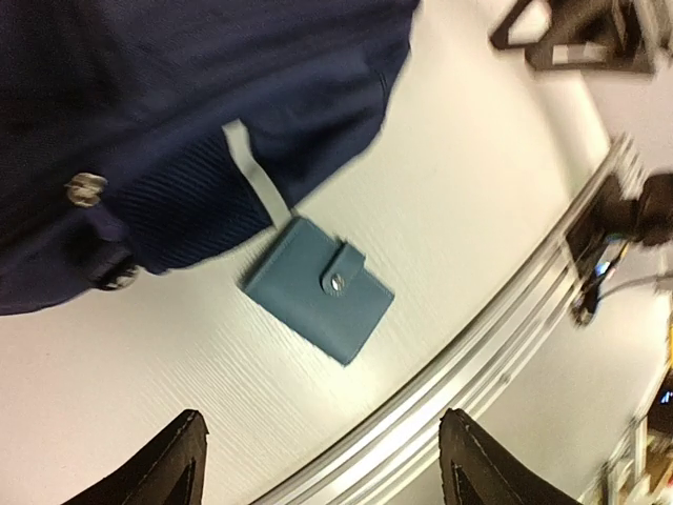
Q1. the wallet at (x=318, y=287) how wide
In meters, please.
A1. about 0.109 m

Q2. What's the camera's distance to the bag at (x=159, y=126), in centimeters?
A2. about 13.1 cm

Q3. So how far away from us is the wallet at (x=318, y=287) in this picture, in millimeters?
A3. about 272 mm

